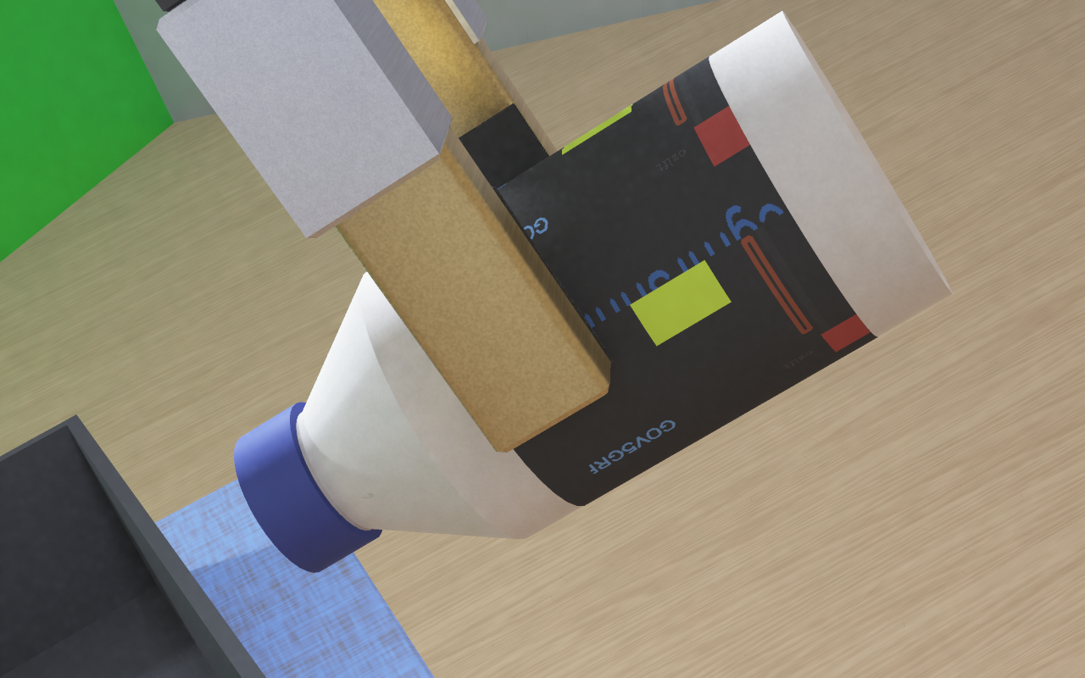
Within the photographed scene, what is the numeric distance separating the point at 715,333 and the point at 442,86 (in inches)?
3.26

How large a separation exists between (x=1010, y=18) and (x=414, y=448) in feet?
10.845

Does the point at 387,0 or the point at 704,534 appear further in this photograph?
the point at 704,534

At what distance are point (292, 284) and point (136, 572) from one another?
100.64 inches

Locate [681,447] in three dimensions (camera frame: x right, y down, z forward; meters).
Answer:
(0.025, 0.020, 0.336)

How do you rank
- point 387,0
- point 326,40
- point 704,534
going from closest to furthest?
1. point 326,40
2. point 387,0
3. point 704,534

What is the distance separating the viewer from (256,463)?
0.346 m

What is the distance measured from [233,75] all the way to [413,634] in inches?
83.54

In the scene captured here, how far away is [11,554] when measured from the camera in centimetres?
107.9

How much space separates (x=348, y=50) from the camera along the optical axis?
10.72 inches

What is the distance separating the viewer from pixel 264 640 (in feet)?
3.353

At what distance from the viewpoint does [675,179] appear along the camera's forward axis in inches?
12.24

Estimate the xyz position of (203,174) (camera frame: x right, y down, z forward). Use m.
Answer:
(-0.832, -0.404, 4.574)

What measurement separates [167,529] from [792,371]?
0.920 metres

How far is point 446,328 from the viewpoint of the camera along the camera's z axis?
0.298m

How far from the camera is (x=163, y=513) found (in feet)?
9.667

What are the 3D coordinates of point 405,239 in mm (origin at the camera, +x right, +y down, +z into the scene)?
(-22, -16, 293)

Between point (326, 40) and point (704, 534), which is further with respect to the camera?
point (704, 534)

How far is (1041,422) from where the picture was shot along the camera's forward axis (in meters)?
2.240

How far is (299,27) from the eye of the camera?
27.1 centimetres

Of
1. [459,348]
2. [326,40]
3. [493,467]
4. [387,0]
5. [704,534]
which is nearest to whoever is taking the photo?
[326,40]

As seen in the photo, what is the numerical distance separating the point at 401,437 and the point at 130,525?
0.700m

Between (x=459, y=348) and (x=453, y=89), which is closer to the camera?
(x=459, y=348)
